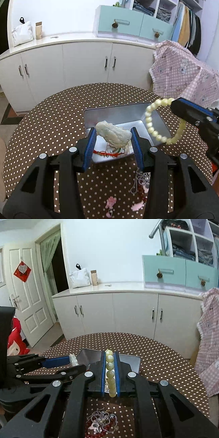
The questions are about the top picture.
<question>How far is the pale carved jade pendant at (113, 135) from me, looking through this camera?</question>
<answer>About 4.5 in</answer>
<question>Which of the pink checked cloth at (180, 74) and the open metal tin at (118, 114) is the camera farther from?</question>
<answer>The pink checked cloth</answer>
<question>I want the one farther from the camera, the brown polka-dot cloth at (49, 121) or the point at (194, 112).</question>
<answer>The brown polka-dot cloth at (49, 121)</answer>
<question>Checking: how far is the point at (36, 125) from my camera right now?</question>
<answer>About 8.1 in</answer>
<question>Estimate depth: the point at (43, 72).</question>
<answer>About 26.9 in</answer>
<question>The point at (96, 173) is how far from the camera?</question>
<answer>About 6.4 in</answer>
